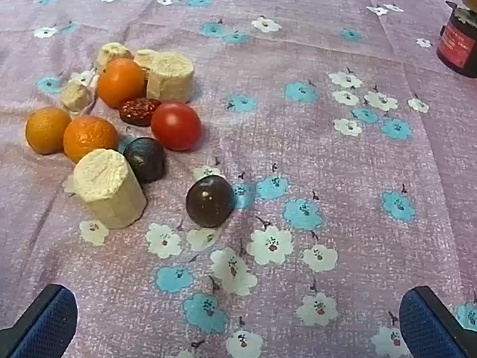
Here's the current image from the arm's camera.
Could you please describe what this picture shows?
A group of small orange, red and dark round items and pale cylindrical pieces rests on a purple floral cloth, with part of a dark jar at the upper right and two dark gripper tips at the lower corners.
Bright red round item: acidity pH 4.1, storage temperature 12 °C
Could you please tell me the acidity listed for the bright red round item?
pH 4.1
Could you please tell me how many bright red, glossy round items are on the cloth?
Just one.
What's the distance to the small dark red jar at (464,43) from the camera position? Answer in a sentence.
It's roughly 12.4 inches from the lens.
